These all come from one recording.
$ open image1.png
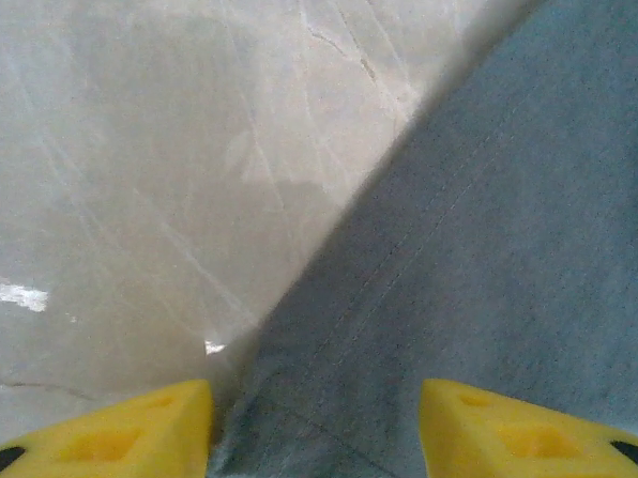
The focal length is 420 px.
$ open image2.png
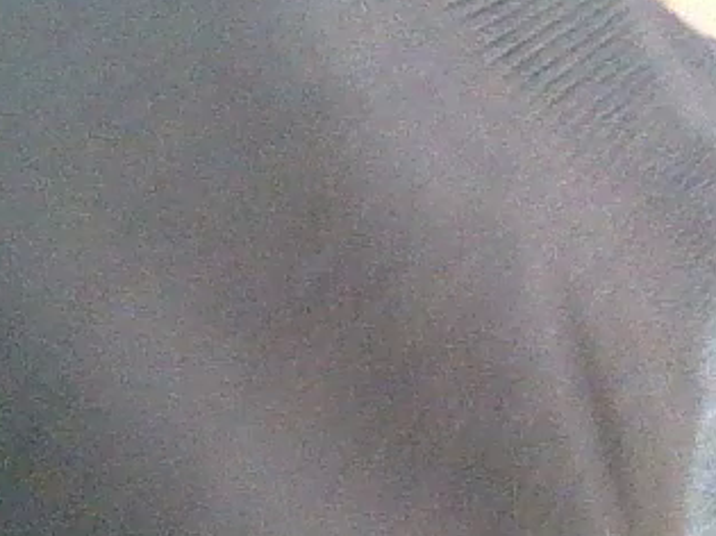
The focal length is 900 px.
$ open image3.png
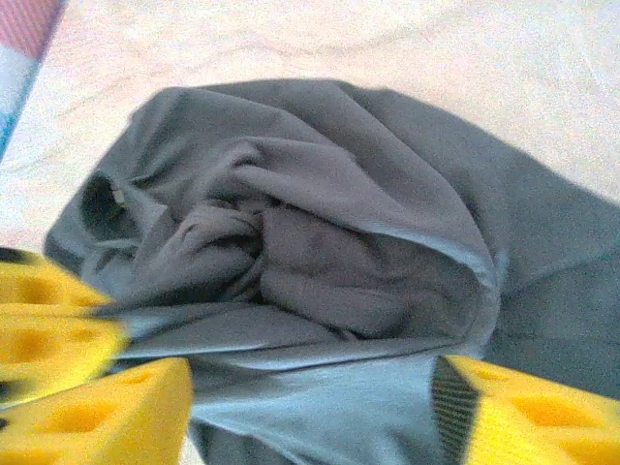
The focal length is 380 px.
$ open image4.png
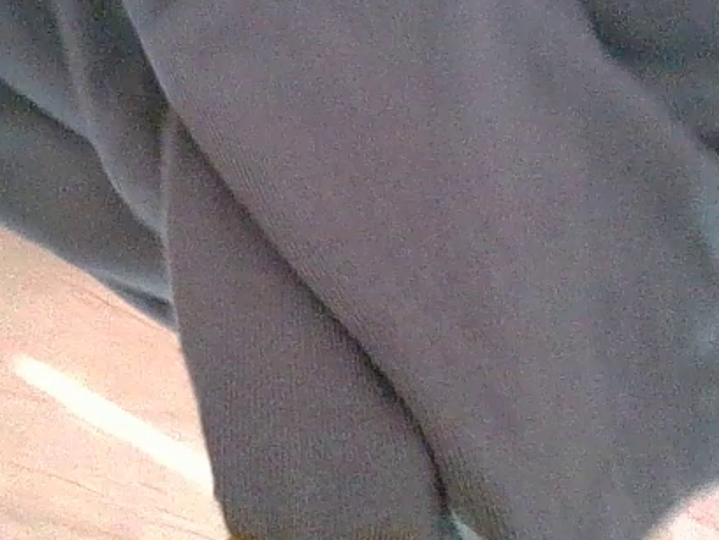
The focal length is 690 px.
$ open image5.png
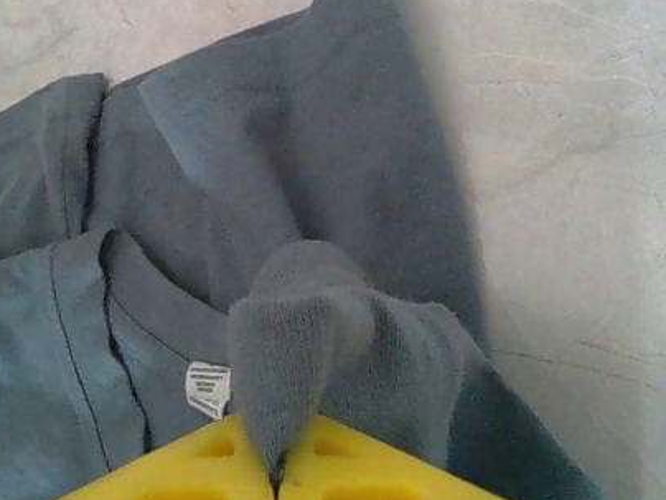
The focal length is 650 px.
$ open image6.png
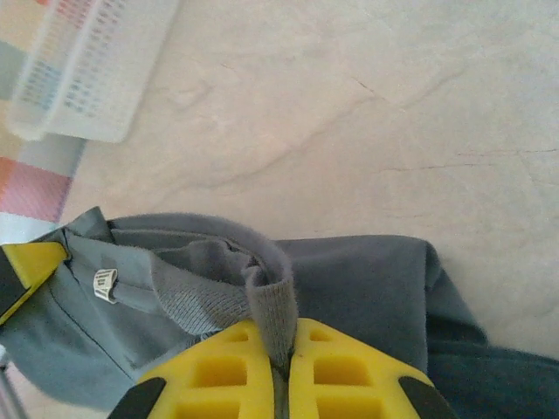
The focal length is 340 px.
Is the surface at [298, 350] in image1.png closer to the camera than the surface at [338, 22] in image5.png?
Yep.

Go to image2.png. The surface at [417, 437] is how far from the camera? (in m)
0.078 metres.

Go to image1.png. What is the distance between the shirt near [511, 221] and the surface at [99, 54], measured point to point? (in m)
0.097 metres.

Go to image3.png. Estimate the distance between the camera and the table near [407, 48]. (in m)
0.249 metres.

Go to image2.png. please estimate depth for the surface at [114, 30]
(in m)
0.089 metres.

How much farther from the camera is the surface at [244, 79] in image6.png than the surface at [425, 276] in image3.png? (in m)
0.173 metres.

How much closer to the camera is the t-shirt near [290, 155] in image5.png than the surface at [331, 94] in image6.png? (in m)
0.048 metres.

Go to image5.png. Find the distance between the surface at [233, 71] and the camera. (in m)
0.231 metres.

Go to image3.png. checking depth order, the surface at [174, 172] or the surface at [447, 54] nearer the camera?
The surface at [447, 54].

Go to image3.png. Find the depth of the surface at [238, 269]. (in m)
0.197 metres.

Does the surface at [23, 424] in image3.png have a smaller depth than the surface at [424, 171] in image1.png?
Yep.

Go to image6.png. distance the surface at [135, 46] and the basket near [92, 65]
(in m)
0.073 metres.

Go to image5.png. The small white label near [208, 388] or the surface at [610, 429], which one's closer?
The surface at [610, 429].

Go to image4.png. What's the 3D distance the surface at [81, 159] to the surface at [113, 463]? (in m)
0.100 metres.

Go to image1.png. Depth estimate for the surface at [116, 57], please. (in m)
0.073 metres.

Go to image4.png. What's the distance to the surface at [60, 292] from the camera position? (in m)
0.223 metres.

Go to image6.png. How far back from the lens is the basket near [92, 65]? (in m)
0.401 metres.

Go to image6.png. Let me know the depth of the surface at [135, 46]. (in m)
0.449 metres.

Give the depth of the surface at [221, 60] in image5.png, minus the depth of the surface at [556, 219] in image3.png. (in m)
0.042 metres.

